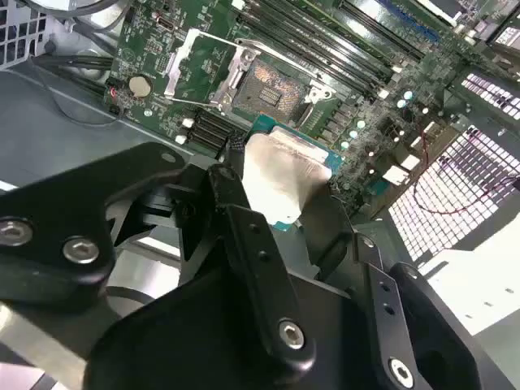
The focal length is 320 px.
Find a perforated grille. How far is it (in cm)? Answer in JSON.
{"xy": [474, 166], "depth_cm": 26.5}
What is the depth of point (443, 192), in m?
0.28
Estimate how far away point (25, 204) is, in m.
0.07
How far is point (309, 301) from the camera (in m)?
0.08
